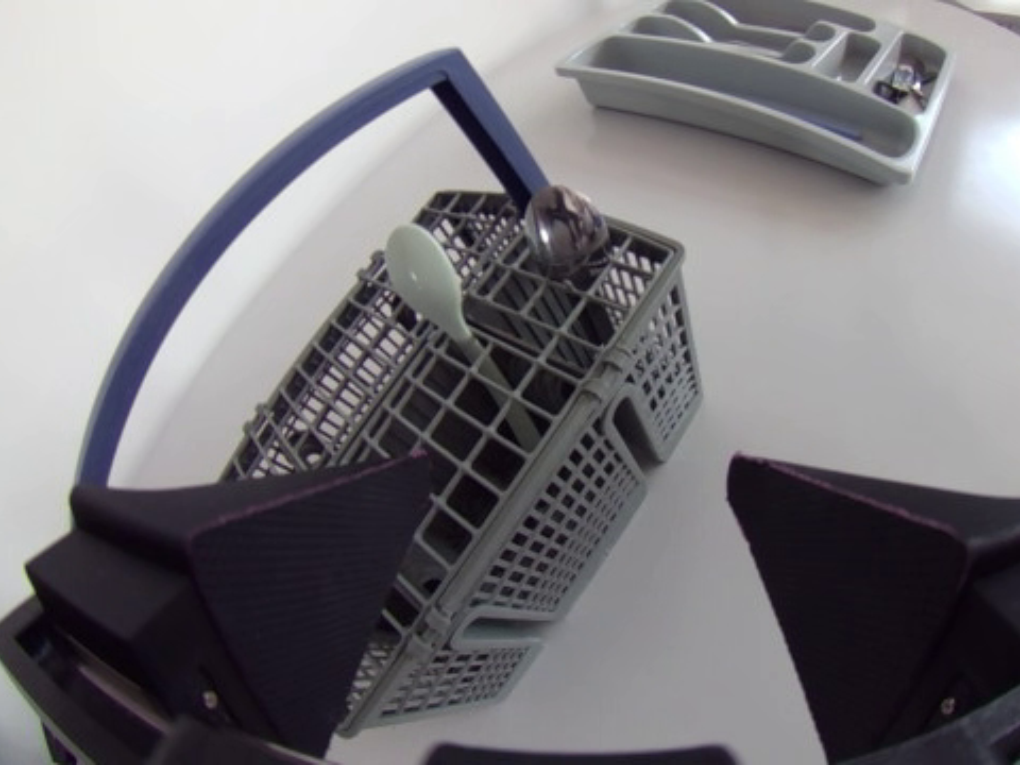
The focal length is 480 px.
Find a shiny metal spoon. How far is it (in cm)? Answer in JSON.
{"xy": [562, 222], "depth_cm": 16.6}
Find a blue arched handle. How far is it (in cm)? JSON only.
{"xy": [249, 196], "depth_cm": 10.8}
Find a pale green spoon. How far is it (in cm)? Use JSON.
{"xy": [426, 279], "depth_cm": 15.4}
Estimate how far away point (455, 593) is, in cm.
13.2
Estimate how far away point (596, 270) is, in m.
0.178
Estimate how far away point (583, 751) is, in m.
0.178
